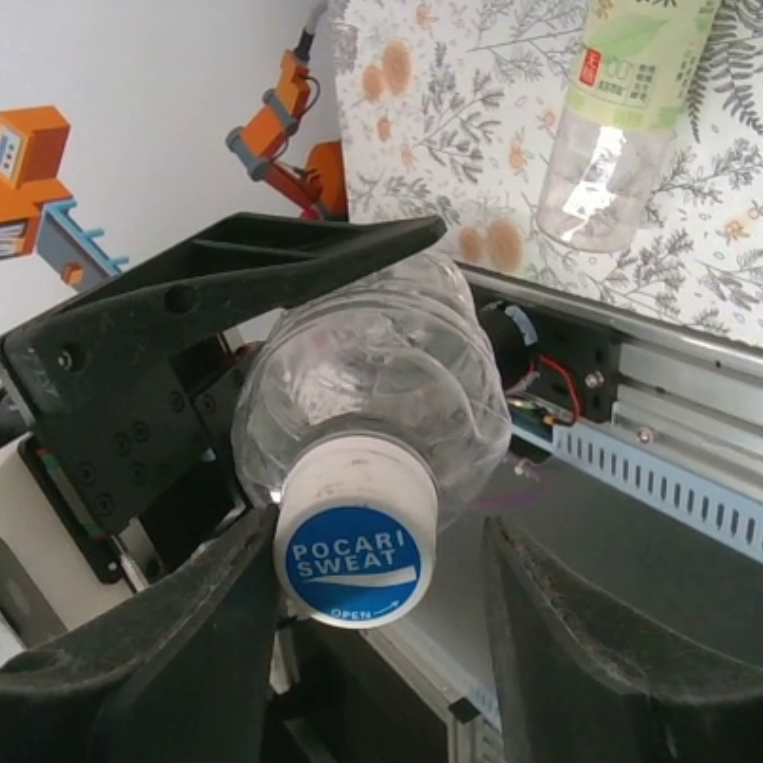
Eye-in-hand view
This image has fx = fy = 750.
Q: Which wording, farther from or closer to, turns 'the cap seen at 358,542 is ___ the lens than the green-labelled bottle seen at 623,110' into an incorrect statement?
A: Farther from.
Q: Is the right half of the image free of the green-labelled bottle seen at 623,110?
A: No.
Q: With only the camera's flash lighting them and equally reflective surfaces, which should I tell someone will look dimmer, the cap seen at 358,542 or the green-labelled bottle seen at 623,110?
A: The green-labelled bottle.
Q: If a person has spotted the cap seen at 358,542, is looking rightward in the picture the right advice for finding the green-labelled bottle seen at 623,110?
A: Yes.
